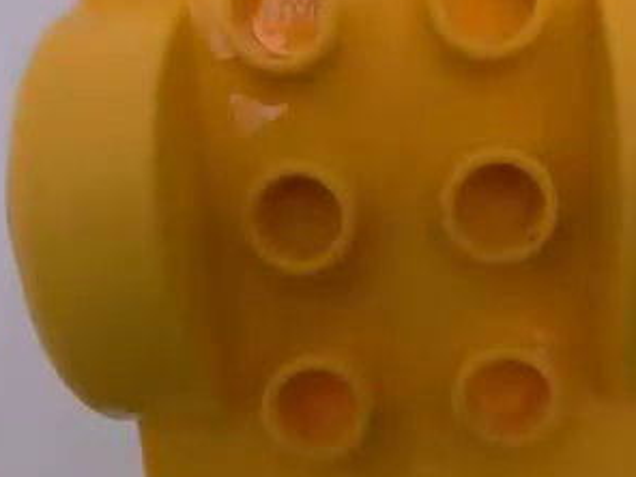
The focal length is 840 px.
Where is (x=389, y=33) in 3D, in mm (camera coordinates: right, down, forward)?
(6, -17, 70)

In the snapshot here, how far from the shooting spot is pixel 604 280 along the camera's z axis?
6.6 cm

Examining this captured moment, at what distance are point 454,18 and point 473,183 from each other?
14mm

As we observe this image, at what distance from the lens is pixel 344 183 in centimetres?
7.0

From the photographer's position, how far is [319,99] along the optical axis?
0.233 feet

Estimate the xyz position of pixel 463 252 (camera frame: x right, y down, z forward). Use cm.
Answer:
(1.2, 0.1, 6.9)

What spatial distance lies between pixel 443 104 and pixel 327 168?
0.036 ft

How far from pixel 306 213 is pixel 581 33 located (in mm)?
28

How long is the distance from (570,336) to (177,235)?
34 millimetres

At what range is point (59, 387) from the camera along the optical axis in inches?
9.74

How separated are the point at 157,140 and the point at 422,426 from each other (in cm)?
3.4

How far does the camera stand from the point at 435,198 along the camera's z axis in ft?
0.233

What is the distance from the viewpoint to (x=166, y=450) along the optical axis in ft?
0.260

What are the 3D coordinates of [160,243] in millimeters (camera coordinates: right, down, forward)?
(-12, 0, 65)

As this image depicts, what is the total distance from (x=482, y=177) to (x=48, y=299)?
3.6 centimetres

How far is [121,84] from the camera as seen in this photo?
0.067 meters

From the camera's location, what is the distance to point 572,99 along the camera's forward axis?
68 millimetres

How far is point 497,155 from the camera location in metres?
0.066
